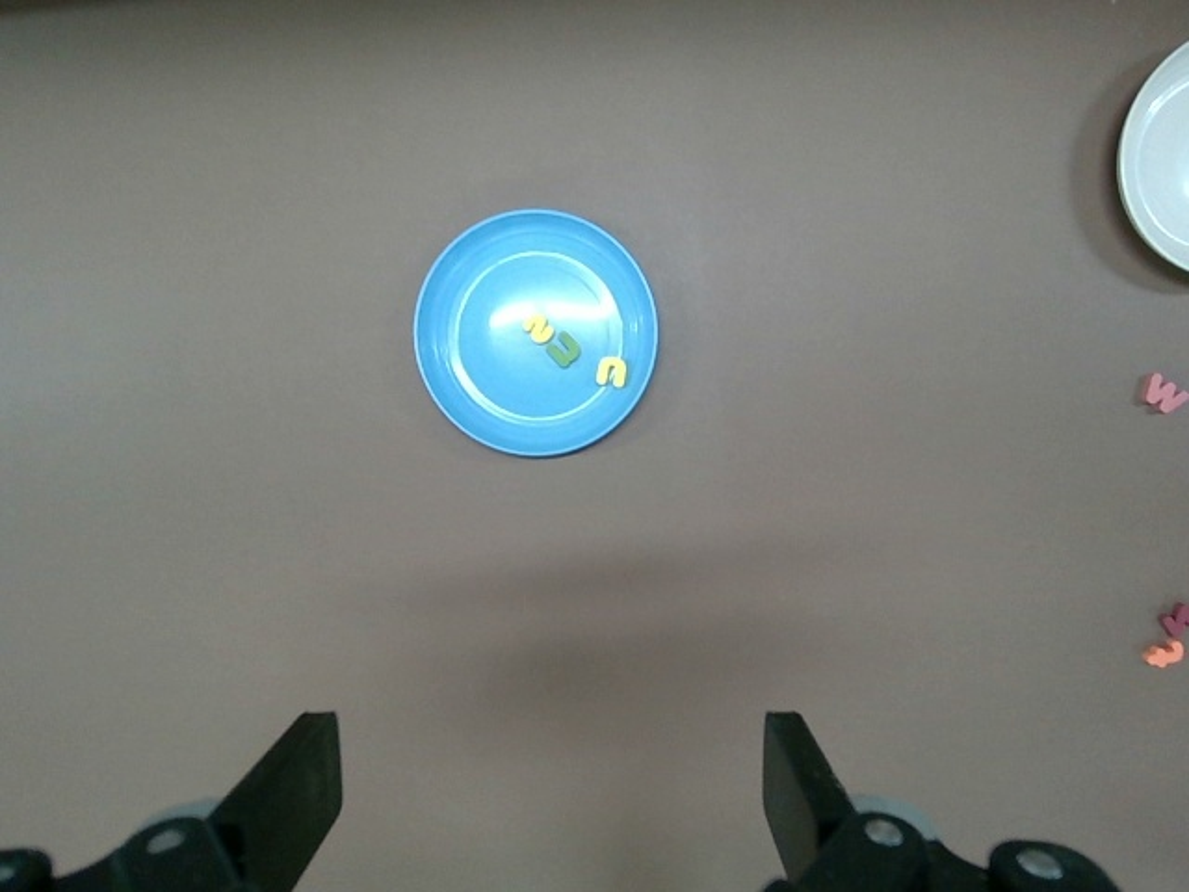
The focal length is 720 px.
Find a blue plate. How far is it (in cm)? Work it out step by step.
Pixel: (534, 324)
Endpoints: (535, 210), (535, 456)
Apparent size = 456 − 210 = 246 px
Real size ≈ 19.6 cm
Depth = focal length × real size / apparent size = 720 × 19.6 / 246 = 57.4 cm
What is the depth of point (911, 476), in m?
0.61
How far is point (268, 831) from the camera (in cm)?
11.7
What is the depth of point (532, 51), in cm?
58.2
